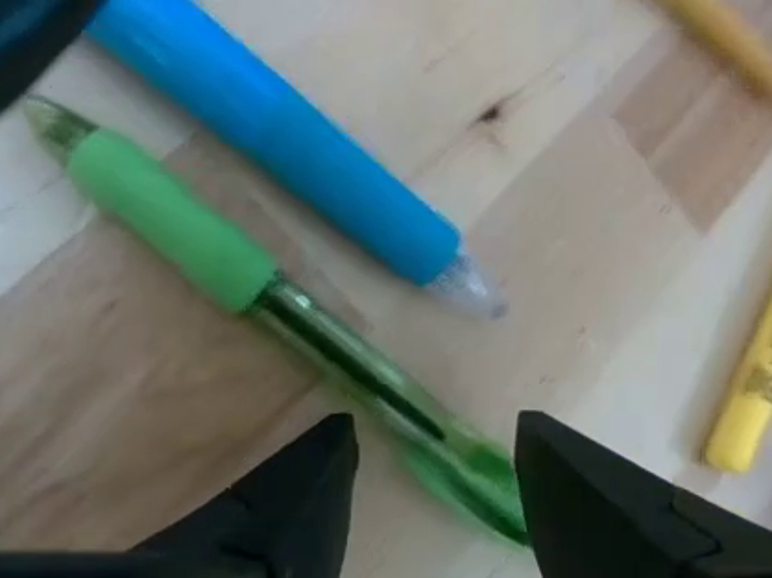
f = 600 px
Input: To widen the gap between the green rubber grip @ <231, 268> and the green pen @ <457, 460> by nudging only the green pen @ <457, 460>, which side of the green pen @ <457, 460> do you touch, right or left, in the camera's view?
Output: Left
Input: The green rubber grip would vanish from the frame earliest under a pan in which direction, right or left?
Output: Right
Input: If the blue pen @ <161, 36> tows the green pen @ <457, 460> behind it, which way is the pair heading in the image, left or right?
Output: Left
